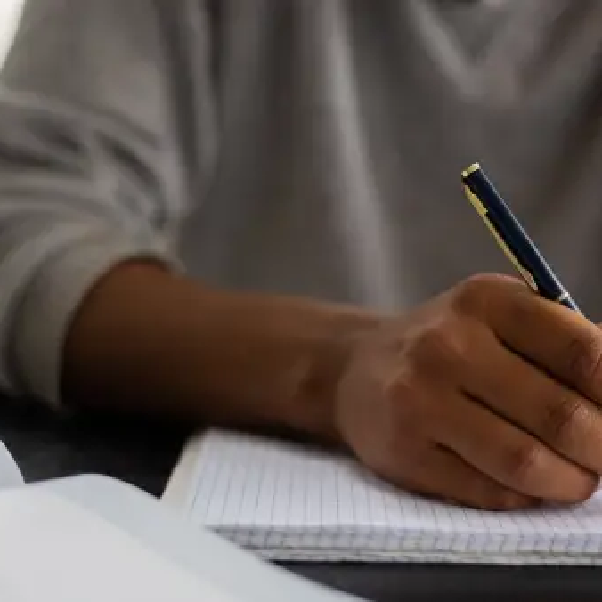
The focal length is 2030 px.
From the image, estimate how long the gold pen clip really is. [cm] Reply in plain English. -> It's 4 cm long.
